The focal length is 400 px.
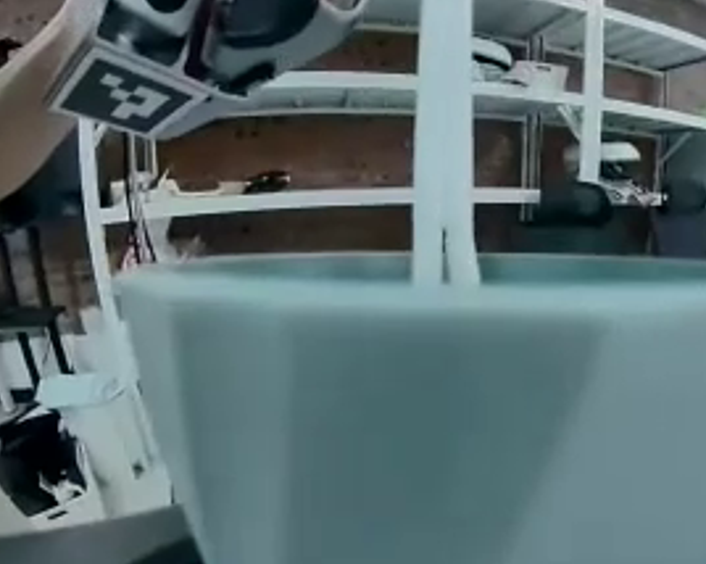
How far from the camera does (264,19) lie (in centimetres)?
13.4

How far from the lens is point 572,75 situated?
190.9 centimetres

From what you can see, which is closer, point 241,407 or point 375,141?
point 241,407

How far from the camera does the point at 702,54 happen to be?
138.8 centimetres

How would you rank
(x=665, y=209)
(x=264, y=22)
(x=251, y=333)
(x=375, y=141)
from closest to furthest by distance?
(x=251, y=333) < (x=264, y=22) < (x=665, y=209) < (x=375, y=141)

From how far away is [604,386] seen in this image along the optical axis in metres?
0.055

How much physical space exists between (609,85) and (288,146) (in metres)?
1.905

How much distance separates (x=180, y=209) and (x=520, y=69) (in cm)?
140.9

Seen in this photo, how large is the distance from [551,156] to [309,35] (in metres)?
2.293

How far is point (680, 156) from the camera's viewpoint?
5.955ft

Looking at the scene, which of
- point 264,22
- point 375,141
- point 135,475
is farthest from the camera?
point 375,141

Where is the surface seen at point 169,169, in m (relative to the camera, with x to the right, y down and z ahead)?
(-0.943, -0.555, 2.041)

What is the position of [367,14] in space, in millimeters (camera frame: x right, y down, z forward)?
(0, -1255, 1725)

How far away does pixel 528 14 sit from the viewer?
1476 mm

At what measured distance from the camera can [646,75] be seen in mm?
1895

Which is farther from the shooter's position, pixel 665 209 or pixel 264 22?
pixel 665 209

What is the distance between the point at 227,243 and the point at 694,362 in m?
2.221

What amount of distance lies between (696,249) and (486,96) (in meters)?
1.153

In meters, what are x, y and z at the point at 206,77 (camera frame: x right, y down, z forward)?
(-0.064, -0.082, 0.160)

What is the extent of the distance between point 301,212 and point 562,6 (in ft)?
5.131

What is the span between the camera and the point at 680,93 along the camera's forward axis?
192.3 cm

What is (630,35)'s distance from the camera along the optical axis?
4.688 feet

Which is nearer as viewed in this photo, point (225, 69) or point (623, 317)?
point (623, 317)
